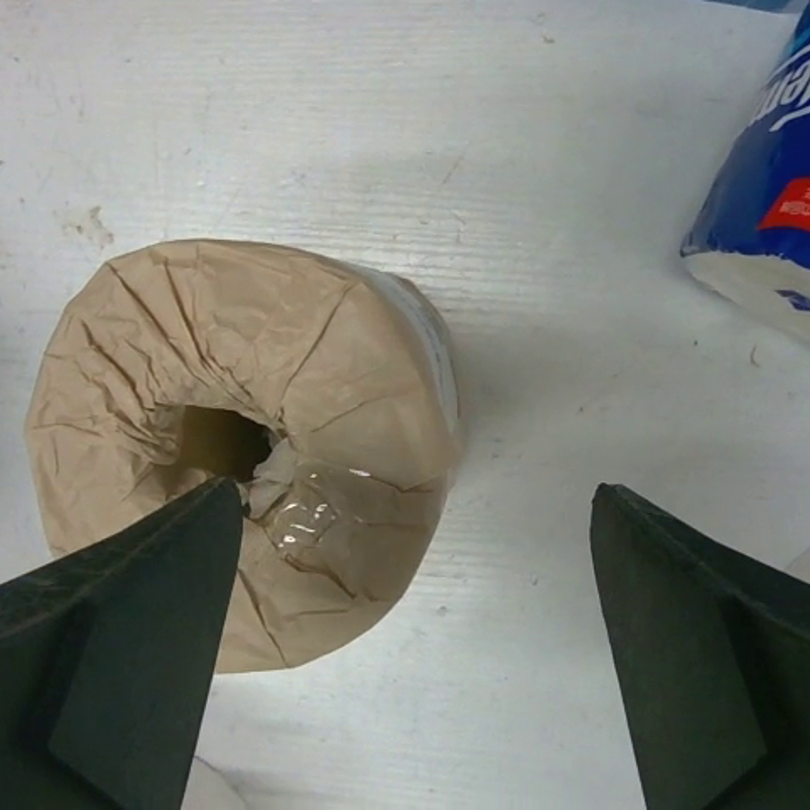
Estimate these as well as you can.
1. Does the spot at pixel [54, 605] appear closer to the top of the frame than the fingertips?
No.
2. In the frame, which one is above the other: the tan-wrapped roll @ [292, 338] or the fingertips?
The tan-wrapped roll @ [292, 338] appears above the fingertips in the frame.
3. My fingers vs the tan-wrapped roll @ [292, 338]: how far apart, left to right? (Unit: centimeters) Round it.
It comes to 3cm left.
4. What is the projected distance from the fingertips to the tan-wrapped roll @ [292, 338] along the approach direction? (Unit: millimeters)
Around 37mm forward.
